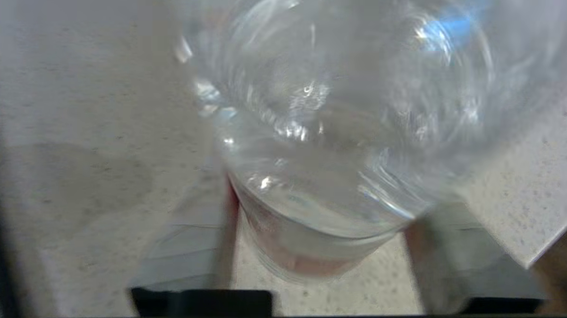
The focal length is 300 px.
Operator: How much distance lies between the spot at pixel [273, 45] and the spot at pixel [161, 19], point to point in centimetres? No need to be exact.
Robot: The spot at pixel [273, 45] and the spot at pixel [161, 19] are 7 centimeters apart.
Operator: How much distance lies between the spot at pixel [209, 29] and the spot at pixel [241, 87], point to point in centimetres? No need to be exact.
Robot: The spot at pixel [209, 29] and the spot at pixel [241, 87] are 4 centimeters apart.
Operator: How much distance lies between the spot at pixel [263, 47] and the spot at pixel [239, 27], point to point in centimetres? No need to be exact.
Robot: The spot at pixel [263, 47] and the spot at pixel [239, 27] are 2 centimeters apart.
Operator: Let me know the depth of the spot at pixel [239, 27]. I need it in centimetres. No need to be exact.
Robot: In this image, the depth of the spot at pixel [239, 27] is roughly 19 centimeters.
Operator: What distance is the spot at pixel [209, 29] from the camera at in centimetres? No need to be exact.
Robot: The z-distance from the camera to the spot at pixel [209, 29] is 19 centimeters.
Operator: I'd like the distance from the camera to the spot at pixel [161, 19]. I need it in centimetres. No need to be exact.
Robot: Relative to the camera, the spot at pixel [161, 19] sits at a depth of 19 centimeters.
